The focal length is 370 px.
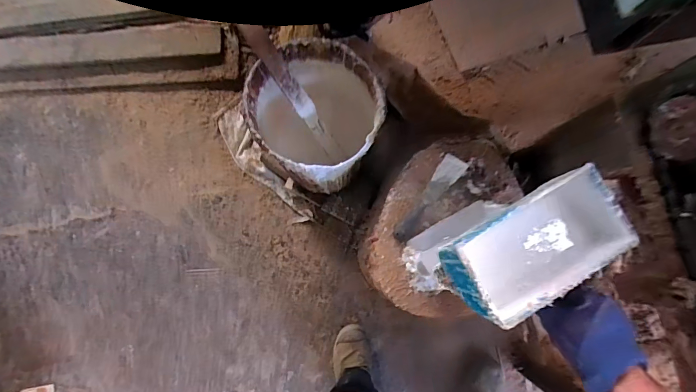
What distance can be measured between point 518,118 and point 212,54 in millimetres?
1045

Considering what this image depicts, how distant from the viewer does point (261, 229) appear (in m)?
1.151

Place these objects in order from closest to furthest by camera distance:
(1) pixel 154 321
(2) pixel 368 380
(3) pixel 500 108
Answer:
(2) pixel 368 380 → (1) pixel 154 321 → (3) pixel 500 108

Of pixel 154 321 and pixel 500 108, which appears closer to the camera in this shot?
pixel 154 321

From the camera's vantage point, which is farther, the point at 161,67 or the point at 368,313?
the point at 161,67

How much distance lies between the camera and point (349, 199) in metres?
1.049

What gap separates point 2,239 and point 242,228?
75.2 cm

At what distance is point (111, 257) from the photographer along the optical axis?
1.154 meters

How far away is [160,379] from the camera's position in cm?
108.7

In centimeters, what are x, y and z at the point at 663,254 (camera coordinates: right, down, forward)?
(38.9, 7.2, 46.0)

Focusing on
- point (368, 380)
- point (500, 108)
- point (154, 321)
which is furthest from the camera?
point (500, 108)

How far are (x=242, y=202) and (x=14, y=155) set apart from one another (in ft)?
2.646

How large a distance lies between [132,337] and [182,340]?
156 mm

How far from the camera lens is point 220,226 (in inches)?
45.66

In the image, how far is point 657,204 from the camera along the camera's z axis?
45.2 cm

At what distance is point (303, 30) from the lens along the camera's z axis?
110.4 centimetres

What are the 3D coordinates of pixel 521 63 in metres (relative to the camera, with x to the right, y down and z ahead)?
(0.599, -0.458, 1.283)

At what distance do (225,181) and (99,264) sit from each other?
1.498 ft

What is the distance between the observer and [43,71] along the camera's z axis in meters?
1.291

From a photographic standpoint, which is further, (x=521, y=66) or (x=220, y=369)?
(x=521, y=66)

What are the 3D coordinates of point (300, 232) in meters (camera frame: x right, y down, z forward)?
(-0.147, 0.113, 1.147)

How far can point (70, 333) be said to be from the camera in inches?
43.88

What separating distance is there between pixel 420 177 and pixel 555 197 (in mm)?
299
